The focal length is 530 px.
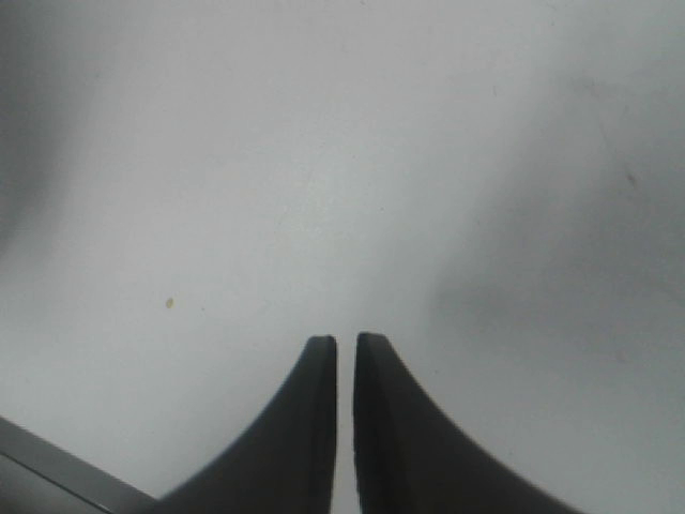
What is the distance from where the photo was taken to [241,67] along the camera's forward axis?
8.58 inches

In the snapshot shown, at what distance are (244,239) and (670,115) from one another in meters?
0.166

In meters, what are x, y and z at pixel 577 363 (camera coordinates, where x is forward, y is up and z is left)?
(0.204, -0.048, -0.089)

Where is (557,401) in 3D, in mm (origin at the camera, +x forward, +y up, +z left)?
(207, -63, -82)

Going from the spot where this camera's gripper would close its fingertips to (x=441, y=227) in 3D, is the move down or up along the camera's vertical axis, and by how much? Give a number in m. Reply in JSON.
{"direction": "up", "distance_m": 0.035}

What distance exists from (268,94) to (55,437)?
7.33 inches

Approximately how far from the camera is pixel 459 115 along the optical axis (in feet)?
0.668

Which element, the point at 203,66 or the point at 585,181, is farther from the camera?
the point at 203,66

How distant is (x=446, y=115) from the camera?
0.204 m

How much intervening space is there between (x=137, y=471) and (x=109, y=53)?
185 mm

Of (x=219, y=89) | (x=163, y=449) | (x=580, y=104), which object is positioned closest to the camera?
(x=580, y=104)

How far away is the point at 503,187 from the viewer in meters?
0.203

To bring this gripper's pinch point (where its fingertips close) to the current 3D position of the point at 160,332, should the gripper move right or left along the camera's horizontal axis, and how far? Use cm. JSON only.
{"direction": "left", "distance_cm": 8.0}

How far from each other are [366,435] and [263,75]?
16.1cm

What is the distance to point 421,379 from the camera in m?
0.216

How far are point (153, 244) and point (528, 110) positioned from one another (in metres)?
0.162

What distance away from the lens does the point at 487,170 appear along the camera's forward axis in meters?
0.203

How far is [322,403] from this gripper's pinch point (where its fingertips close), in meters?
0.033

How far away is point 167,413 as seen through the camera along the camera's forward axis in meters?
0.239

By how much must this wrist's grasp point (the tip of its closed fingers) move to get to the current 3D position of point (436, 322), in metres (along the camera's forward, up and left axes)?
(0.092, -0.003, -0.037)

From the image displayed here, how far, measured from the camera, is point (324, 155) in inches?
8.45

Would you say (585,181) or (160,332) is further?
(160,332)

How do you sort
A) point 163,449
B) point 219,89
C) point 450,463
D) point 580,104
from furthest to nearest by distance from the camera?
point 163,449 → point 219,89 → point 580,104 → point 450,463

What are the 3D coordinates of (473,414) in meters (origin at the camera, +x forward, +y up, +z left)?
(0.213, -0.071, -0.052)

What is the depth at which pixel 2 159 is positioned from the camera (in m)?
0.243

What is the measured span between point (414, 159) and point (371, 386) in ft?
0.427

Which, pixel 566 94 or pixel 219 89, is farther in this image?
pixel 219 89
